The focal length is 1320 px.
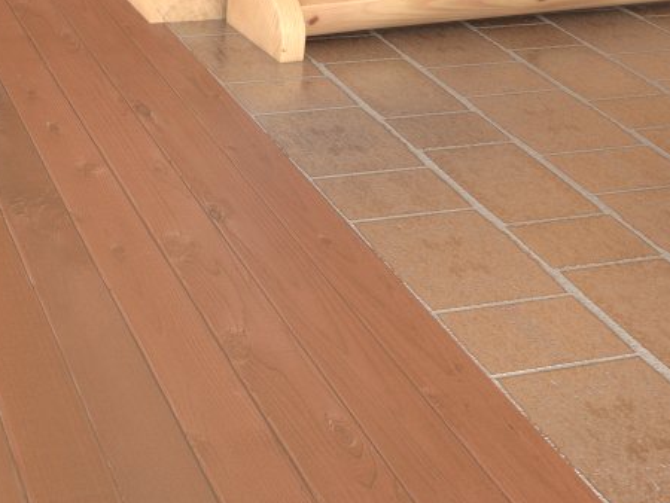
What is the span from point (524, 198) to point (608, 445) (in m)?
1.24

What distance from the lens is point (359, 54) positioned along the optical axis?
515cm

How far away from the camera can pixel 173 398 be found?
118 inches

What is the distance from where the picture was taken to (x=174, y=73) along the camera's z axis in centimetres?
480

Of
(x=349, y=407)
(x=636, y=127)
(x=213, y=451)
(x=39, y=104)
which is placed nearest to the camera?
(x=213, y=451)

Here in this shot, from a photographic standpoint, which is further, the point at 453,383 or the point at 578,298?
the point at 578,298

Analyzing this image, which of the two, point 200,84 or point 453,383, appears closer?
point 453,383

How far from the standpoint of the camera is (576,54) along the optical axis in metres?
5.36

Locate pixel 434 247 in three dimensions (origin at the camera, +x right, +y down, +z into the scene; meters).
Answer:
(0.28, -0.01, 3.77)

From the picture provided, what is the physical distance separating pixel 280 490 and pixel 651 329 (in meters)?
1.21

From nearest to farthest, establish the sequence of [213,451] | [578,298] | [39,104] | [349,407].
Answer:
[213,451] < [349,407] < [578,298] < [39,104]

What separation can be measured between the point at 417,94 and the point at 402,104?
130 millimetres

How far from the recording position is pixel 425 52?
5231 mm

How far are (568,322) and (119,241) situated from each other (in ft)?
3.97

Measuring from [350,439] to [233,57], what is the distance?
2400mm

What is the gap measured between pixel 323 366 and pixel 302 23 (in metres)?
2.13

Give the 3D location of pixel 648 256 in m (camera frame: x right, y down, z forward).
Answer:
(0.88, 0.01, 3.85)

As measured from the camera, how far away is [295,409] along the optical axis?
3.01 meters

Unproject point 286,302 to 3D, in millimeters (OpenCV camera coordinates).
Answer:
(-126, 132, 3423)

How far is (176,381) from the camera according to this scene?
306 centimetres

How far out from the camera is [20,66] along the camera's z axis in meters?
4.73

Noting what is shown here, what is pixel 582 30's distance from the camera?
18.5ft

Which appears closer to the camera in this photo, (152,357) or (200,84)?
(152,357)
